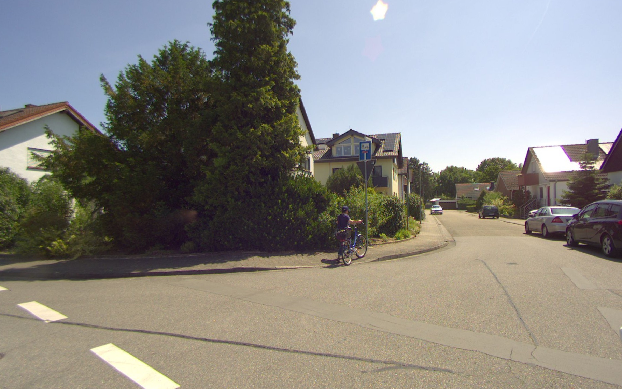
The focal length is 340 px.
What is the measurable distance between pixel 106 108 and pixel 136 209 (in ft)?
16.6

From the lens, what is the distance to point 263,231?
32.2 ft

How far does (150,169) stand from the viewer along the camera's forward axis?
1022cm

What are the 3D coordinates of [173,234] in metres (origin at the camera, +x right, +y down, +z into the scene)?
(-4.79, 1.33, 11.68)

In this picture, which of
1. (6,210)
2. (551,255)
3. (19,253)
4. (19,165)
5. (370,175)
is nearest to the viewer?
(551,255)

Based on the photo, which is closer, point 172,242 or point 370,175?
point 172,242

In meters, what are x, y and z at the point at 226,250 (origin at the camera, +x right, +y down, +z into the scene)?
(-2.45, 1.55, 9.71)

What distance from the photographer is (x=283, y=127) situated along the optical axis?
1025 cm

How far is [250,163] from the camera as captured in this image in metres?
10.1

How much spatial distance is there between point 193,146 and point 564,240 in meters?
13.9

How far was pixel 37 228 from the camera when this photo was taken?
398 inches

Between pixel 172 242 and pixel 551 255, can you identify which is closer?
pixel 551 255

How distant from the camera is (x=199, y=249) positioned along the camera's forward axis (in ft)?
32.5

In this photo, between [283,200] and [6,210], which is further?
[6,210]

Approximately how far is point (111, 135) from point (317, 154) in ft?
90.0

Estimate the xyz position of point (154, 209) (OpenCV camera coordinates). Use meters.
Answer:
(-5.03, 0.45, 10.76)

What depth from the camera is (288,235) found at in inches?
400

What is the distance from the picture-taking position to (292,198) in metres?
10.3

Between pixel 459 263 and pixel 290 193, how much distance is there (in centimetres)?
505

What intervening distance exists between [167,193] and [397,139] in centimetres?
3180

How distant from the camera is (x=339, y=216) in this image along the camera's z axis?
9257 mm

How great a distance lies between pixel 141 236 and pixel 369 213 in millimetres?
8360

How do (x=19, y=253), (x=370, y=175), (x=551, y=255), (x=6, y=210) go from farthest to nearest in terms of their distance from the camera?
(x=370, y=175) > (x=6, y=210) > (x=19, y=253) > (x=551, y=255)
